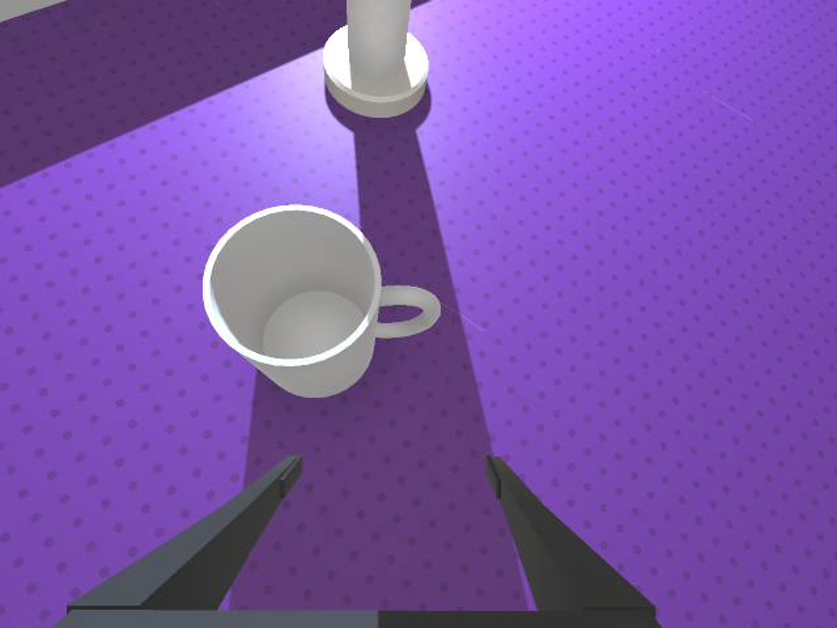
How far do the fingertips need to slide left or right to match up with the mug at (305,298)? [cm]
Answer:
left by 7.2
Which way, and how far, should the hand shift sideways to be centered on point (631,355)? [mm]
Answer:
right by 173
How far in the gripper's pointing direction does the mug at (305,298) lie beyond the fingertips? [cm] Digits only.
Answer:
13.9
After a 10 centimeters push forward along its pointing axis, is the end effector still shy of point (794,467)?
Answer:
yes
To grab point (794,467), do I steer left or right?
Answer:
right
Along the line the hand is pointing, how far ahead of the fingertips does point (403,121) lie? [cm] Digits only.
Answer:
20.7
